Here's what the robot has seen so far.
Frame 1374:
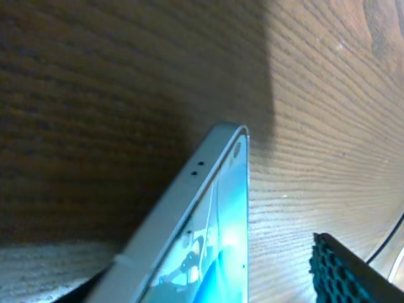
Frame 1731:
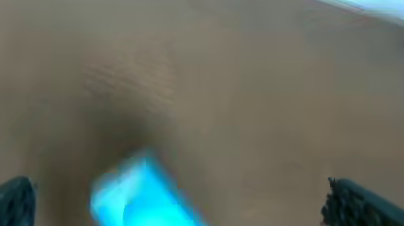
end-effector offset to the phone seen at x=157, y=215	left by 1 inch, down by 7 inches and forward by 6 inches
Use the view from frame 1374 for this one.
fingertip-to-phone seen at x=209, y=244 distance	1 inch
